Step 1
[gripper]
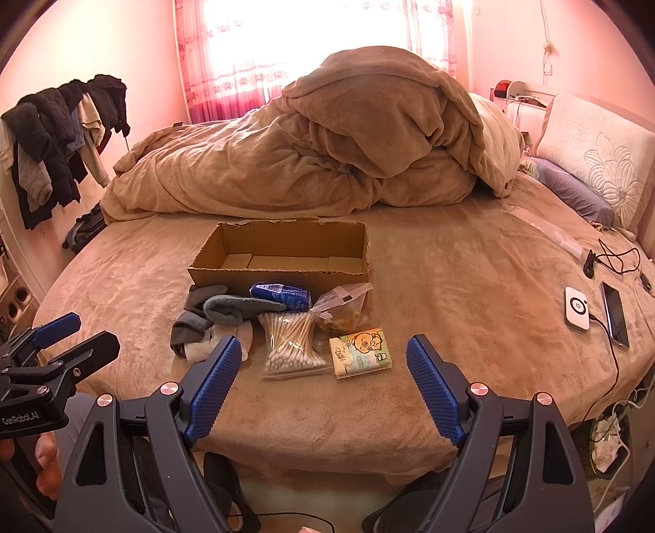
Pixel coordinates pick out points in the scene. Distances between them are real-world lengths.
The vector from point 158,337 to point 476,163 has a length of 72 cm.
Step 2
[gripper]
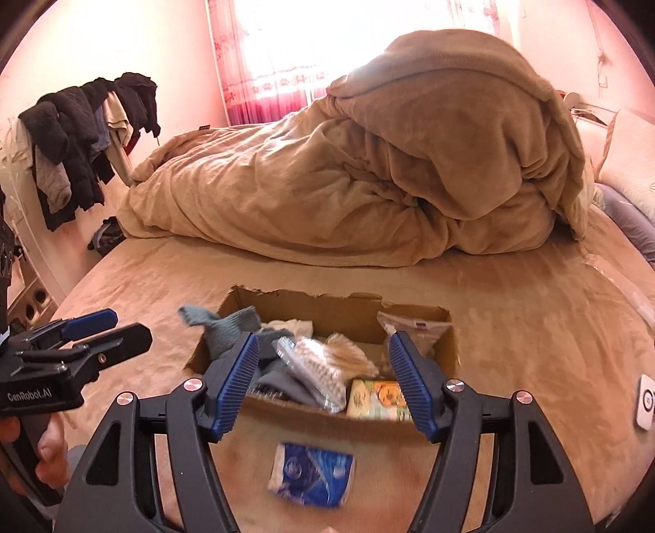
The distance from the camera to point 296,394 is 19 cm.
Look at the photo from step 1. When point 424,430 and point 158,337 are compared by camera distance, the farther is point 158,337.
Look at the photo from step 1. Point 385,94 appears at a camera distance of 34 cm.
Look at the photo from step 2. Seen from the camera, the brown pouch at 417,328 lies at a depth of 22 cm.
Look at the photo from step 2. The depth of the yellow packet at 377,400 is 21 cm.
